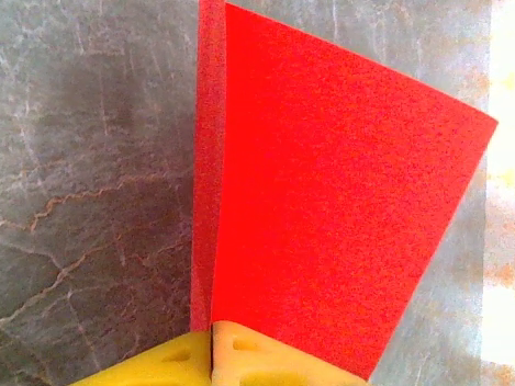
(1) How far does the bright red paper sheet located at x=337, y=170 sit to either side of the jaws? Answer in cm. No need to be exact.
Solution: 3 cm to the right
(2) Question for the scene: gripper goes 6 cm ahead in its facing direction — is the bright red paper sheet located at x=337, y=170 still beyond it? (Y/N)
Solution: N
